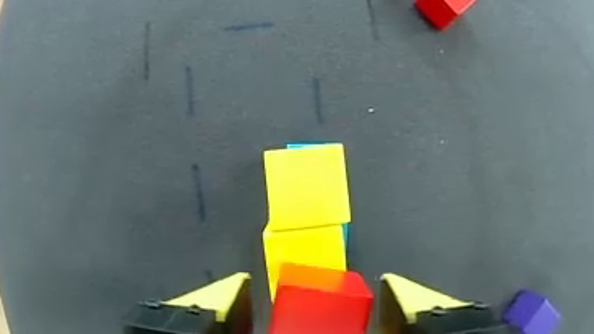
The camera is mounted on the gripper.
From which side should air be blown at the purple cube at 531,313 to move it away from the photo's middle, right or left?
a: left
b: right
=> a: left
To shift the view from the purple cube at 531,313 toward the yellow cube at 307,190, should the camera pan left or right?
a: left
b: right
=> a: left
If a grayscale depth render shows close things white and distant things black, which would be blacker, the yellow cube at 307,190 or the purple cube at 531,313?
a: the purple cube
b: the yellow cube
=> a: the purple cube
